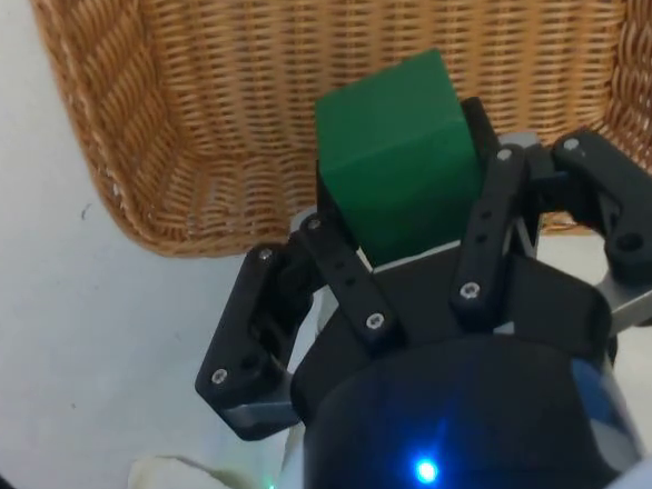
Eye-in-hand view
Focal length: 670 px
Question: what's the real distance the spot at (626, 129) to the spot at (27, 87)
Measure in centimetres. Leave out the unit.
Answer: 32.5

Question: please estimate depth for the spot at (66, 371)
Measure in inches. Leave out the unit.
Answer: 21.1

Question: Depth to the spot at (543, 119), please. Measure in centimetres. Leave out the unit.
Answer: 37.2

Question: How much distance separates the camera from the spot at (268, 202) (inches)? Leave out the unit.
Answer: 14.8

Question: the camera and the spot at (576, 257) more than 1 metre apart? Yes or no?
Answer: no

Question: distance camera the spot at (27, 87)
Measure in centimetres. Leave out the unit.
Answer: 37.6

